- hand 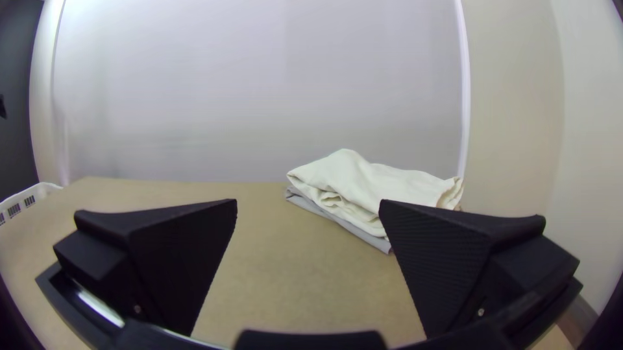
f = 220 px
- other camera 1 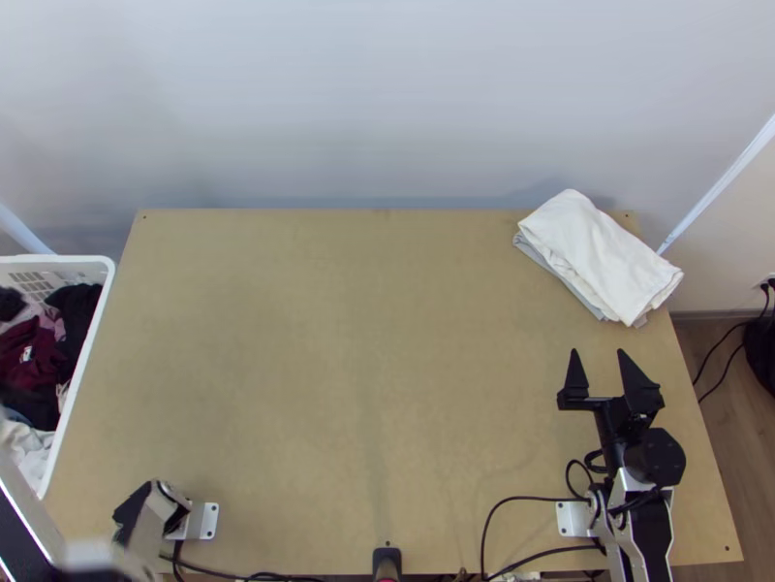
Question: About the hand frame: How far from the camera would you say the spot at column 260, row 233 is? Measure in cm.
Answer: 34cm.

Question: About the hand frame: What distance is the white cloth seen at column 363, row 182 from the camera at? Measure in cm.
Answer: 35cm.

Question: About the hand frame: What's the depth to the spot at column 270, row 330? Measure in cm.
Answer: 16cm.

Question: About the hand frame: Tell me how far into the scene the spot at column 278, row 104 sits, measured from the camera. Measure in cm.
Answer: 62cm.

